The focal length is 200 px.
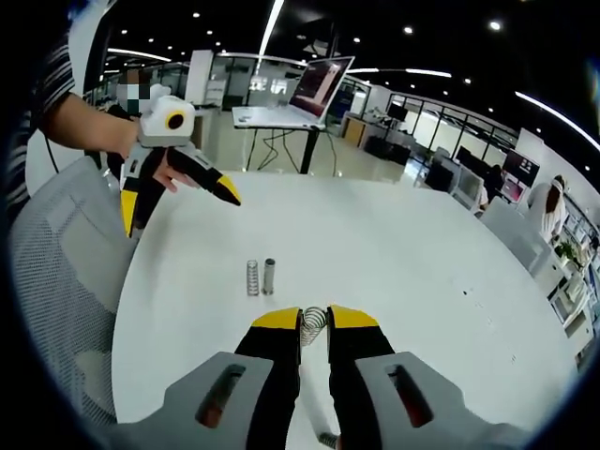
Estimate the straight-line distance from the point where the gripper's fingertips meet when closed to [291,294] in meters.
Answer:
0.131

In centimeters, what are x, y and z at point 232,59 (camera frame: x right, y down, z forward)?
(-189.6, -413.3, 347.9)

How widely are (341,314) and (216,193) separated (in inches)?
9.12

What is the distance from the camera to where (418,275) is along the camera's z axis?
1.072 ft

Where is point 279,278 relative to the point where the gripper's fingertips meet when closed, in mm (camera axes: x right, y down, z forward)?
(-43, 16, 142)

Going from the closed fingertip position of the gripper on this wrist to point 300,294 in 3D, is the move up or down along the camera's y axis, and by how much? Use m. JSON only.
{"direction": "down", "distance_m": 0.034}

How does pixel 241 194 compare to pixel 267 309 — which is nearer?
pixel 267 309

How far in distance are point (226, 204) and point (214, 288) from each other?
0.203 metres

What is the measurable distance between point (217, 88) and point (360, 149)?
155.93 inches

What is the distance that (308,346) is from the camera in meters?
0.193

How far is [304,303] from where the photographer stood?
9.55 inches

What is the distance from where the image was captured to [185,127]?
20.1 cm

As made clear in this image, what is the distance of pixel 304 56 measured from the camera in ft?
12.796

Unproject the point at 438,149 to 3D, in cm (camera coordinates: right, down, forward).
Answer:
(333.7, -188.3, 405.0)

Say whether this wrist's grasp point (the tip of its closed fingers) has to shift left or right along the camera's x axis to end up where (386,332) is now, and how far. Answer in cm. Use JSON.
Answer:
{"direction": "right", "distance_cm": 10.1}

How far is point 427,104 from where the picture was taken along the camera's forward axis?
410.9 cm

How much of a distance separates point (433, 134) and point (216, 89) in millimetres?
5815

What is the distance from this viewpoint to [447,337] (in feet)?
0.708

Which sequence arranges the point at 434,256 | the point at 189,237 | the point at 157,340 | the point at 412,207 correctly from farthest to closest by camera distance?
the point at 412,207 → the point at 434,256 → the point at 189,237 → the point at 157,340

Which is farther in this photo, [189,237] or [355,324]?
[189,237]

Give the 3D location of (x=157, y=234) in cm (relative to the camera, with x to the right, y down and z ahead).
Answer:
(-26.0, 2.0, 27.0)

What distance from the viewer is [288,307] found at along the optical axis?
0.764 ft

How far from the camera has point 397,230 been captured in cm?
44.5

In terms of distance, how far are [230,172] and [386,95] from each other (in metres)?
6.077

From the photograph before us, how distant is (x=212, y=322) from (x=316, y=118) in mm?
565

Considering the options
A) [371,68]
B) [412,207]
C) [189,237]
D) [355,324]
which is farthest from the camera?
[371,68]

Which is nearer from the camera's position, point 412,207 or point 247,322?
point 247,322
